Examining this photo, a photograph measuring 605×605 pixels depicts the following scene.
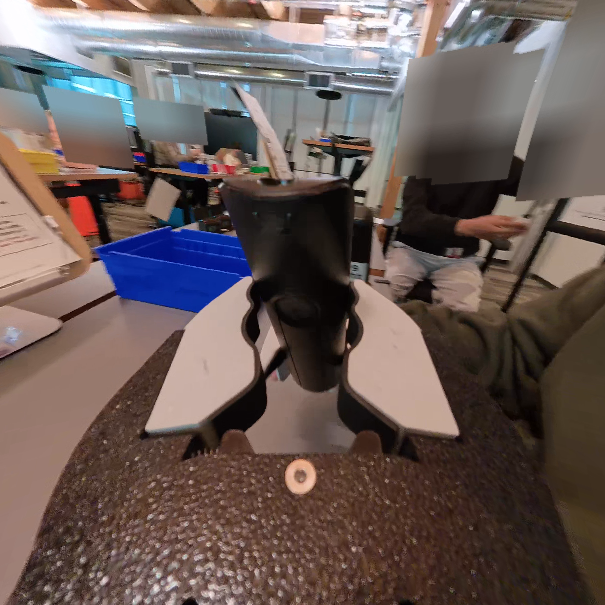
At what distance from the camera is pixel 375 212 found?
457.1 cm

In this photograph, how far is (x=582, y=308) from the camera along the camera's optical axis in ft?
0.992

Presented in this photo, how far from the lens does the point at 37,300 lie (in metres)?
0.478

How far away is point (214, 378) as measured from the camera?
7.3 cm

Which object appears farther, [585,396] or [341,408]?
[585,396]

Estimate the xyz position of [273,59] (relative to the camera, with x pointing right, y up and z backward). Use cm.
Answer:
(-57.5, 475.4, -495.7)

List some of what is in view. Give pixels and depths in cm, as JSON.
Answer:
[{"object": "clipboard stand", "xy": [26, 229], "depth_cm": 35.0}, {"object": "seated person", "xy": [435, 235], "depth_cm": 112.5}]

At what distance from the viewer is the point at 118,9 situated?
4640mm

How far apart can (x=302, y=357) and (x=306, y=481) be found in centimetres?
8.9

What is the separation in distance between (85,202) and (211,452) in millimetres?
3763

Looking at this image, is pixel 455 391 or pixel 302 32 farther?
pixel 302 32

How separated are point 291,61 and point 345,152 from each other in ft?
12.883

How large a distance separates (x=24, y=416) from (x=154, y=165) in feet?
12.695

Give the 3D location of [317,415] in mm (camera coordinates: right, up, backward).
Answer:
(19, -141, -318)

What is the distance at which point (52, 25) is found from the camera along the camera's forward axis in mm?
4688

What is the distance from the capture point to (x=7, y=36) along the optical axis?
4.423 metres

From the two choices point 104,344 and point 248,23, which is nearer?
point 104,344

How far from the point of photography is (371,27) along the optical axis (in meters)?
3.979
